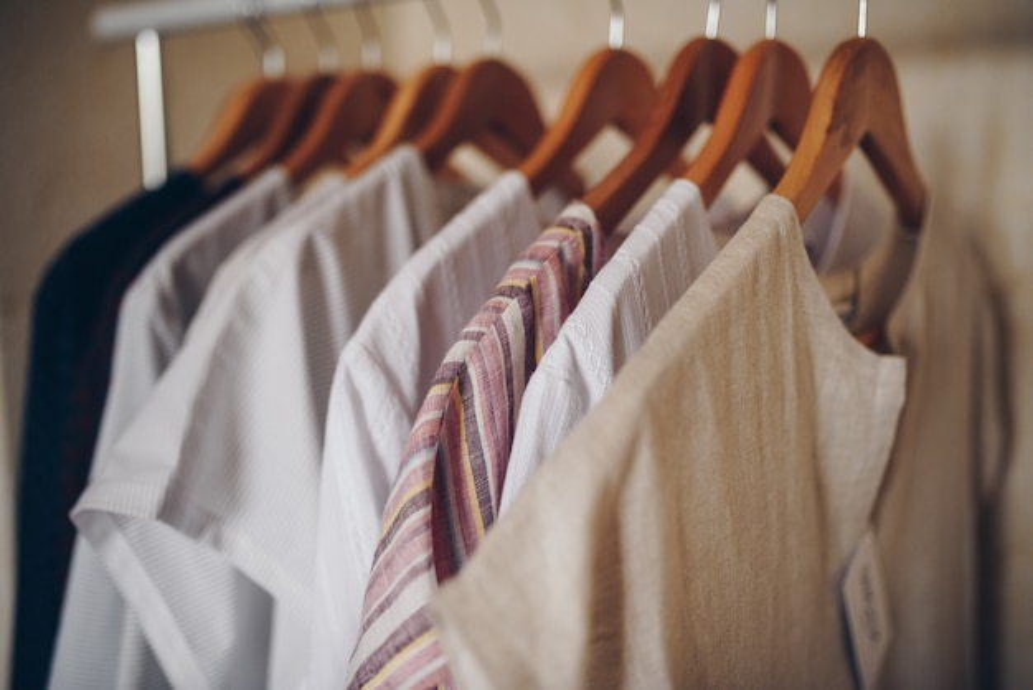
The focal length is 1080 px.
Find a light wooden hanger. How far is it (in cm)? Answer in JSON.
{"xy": [246, 106], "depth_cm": 116.1}
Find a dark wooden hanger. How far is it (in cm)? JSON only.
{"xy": [674, 129], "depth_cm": 89.7}
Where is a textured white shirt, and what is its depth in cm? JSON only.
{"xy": [400, 395], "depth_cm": 78.7}
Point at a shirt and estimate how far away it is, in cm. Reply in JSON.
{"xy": [660, 289], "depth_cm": 75.5}
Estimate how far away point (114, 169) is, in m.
1.40
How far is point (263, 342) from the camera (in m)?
0.86
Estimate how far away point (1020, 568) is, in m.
1.10
